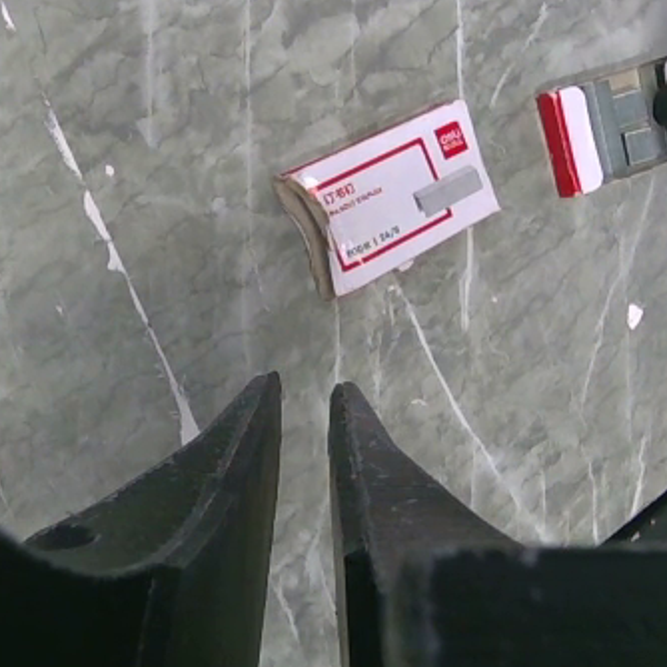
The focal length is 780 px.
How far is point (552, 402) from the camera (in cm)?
28.4
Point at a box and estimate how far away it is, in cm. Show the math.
Pixel: (370, 206)
Edges: (367, 139), (416, 255)
Apparent size = √((416 - 367)² + (255 - 139)²) = 126 px
Physical size ≈ 3.8 cm
Distance = focal length × physical size / apparent size = 780 × 3.8 / 126 = 23.5 cm
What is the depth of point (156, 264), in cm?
21.6
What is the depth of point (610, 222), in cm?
29.5
